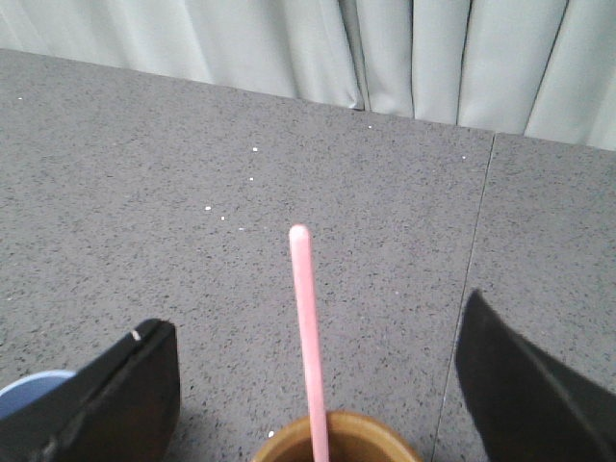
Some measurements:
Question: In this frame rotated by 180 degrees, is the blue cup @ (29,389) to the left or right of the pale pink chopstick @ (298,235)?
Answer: Right.

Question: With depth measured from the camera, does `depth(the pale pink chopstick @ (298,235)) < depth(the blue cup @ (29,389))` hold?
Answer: Yes.

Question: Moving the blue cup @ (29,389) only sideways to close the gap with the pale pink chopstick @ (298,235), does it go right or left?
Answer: Right.

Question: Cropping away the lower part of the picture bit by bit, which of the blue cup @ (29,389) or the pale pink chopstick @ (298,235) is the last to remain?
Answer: The pale pink chopstick.

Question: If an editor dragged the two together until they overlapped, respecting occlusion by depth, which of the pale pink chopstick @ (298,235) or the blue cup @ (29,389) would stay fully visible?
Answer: The pale pink chopstick.

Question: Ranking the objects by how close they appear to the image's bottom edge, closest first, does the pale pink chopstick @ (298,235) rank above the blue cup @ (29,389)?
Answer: No.

